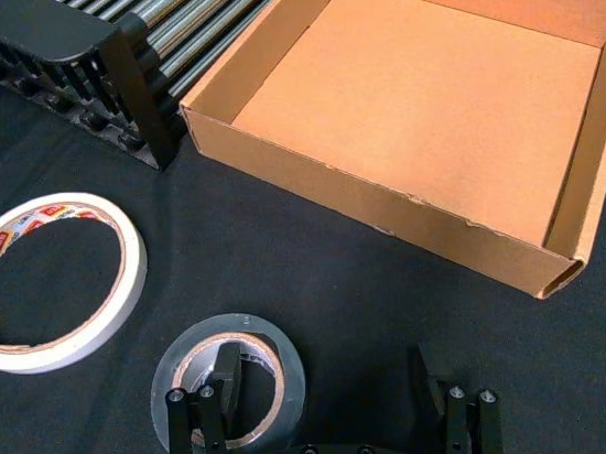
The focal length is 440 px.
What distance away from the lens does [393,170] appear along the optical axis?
24.2 centimetres

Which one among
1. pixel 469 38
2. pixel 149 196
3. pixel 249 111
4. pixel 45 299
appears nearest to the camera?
pixel 45 299

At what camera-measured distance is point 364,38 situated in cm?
30.0

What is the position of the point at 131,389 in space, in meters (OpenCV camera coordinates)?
(-0.075, 0.071, 0.190)

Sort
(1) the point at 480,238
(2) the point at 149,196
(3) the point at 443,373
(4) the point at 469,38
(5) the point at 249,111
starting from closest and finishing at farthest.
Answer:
(3) the point at 443,373 < (1) the point at 480,238 < (2) the point at 149,196 < (5) the point at 249,111 < (4) the point at 469,38

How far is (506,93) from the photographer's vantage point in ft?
0.875

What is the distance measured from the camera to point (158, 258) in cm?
22.4

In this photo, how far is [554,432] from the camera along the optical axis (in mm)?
171

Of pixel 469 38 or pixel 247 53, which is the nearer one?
pixel 247 53

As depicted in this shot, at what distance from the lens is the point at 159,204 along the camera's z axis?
0.791ft

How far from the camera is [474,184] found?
0.234 metres

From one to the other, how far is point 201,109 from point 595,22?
256mm

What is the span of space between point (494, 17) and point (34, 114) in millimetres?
320

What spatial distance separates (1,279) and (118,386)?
0.298 ft

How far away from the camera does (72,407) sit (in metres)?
0.188

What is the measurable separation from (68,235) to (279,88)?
151 mm

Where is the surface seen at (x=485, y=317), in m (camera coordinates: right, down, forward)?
(0.084, 0.042, 0.196)

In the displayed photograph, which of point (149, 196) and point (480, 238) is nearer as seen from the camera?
point (480, 238)

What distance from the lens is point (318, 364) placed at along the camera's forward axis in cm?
19.1

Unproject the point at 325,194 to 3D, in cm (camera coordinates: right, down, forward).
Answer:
(1.2, -1.7, 22.2)

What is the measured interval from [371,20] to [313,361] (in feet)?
0.801

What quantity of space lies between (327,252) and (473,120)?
0.124 m

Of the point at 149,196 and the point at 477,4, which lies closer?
the point at 149,196
